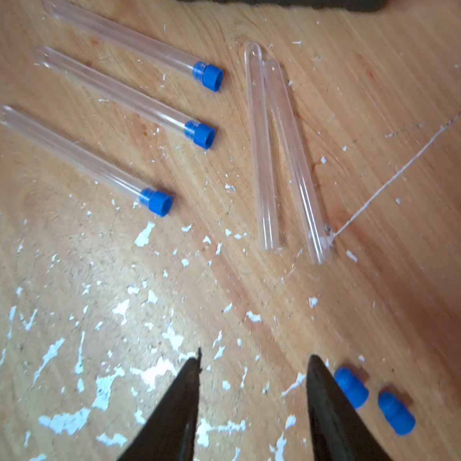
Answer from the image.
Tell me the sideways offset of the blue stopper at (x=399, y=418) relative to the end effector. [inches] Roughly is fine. Looks like 4 inches to the right.
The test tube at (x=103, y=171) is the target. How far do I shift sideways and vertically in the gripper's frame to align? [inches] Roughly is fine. Go 5 inches to the left and 1 inch up.
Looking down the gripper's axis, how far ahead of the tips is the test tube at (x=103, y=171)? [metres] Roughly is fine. I'd say 0.14 metres.
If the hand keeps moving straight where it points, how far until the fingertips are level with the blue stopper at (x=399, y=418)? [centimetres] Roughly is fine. 4 centimetres more.
